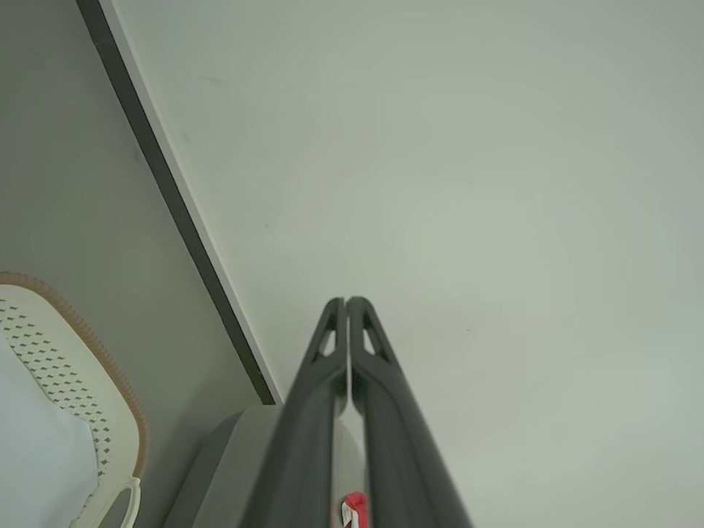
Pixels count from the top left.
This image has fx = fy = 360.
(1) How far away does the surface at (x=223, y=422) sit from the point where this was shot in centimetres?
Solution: 77.5 cm
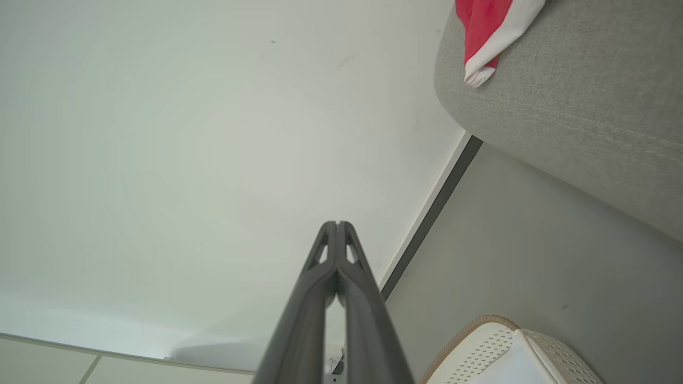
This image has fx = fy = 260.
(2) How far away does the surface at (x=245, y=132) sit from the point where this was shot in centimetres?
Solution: 64.8 cm
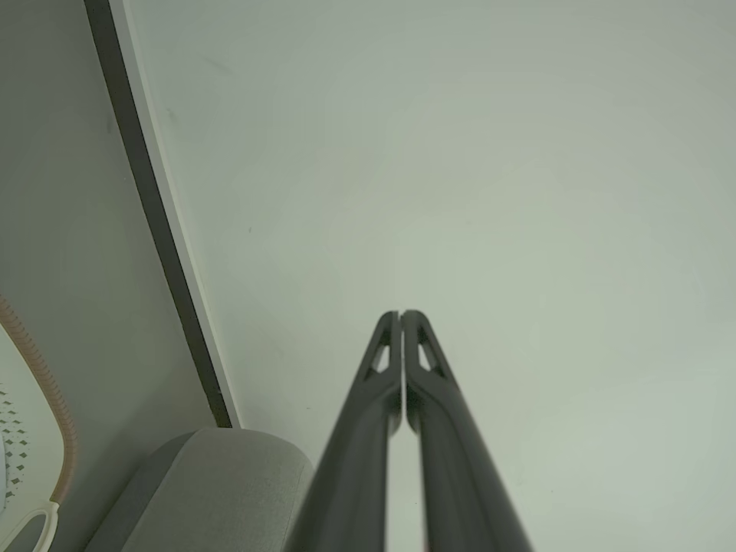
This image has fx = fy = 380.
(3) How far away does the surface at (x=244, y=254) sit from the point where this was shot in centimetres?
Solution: 77.0 cm
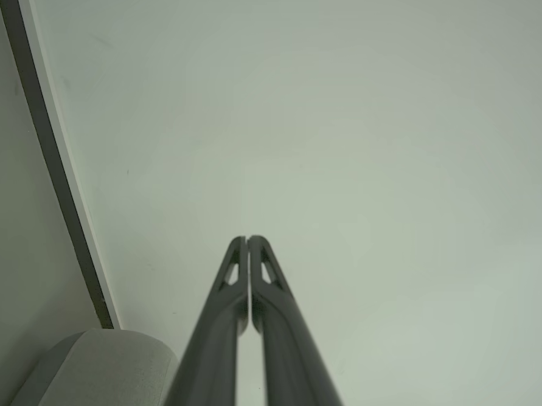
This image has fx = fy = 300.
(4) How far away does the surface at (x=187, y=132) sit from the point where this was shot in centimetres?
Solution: 66.7 cm
